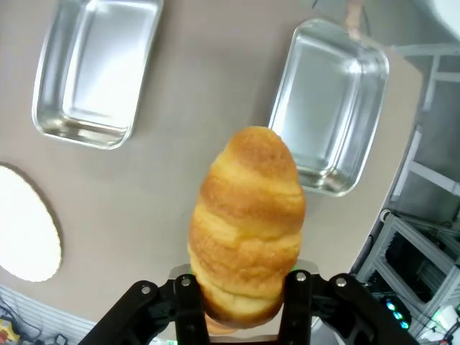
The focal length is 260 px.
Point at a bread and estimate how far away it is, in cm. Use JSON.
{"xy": [248, 215], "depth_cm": 9.3}
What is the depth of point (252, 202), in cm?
9.3
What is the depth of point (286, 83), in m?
0.296
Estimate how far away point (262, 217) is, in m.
0.093
